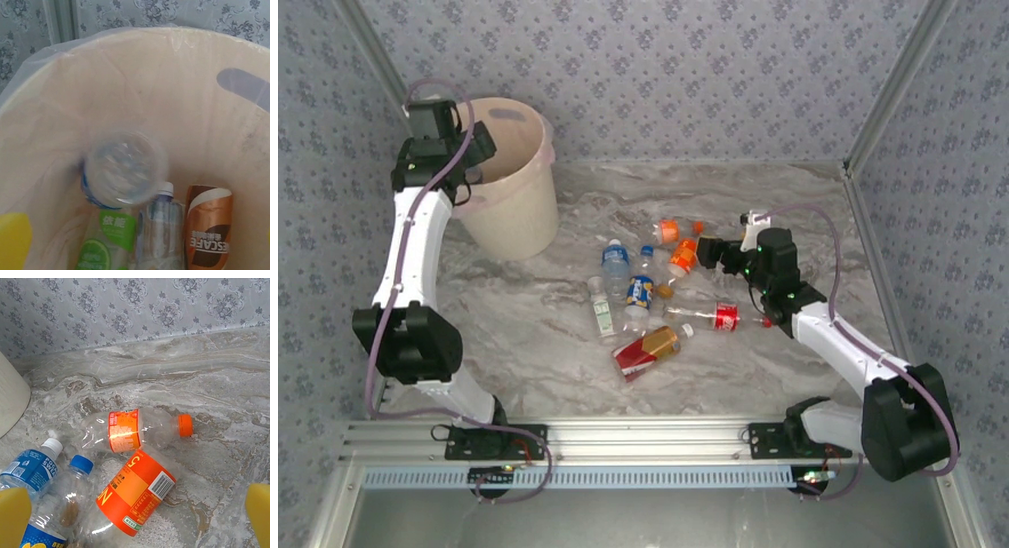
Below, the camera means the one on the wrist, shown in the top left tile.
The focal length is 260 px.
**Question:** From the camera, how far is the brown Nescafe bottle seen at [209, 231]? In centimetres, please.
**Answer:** Around 28.5 centimetres.

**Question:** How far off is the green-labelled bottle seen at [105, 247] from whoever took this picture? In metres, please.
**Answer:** It's 0.267 metres away.

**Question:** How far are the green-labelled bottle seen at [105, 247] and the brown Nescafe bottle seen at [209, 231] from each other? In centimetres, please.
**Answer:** Approximately 11.6 centimetres.

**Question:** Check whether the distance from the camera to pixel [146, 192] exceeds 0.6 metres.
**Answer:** nope

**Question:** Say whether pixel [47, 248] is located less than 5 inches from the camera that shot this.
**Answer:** nope

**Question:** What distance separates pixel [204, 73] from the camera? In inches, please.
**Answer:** 9.2 inches or so.

